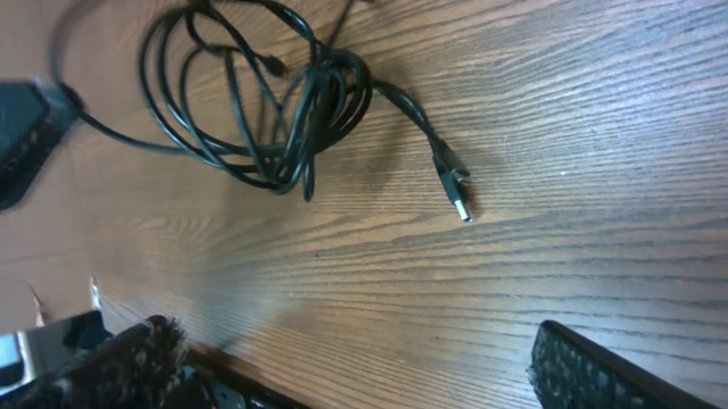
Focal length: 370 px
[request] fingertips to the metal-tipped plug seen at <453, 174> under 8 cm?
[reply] no
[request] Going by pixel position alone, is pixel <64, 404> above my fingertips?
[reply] no
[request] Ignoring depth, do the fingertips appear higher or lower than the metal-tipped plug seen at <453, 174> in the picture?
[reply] lower
